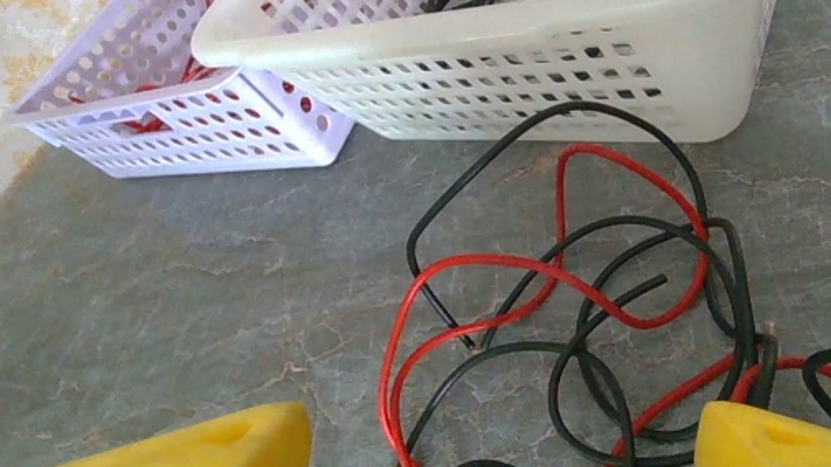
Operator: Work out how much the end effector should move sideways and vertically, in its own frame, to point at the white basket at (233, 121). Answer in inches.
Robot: Move the gripper 5.7 inches to the left and 1.8 inches down.
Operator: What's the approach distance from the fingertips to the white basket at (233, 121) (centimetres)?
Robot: The white basket at (233, 121): 26.1 centimetres.
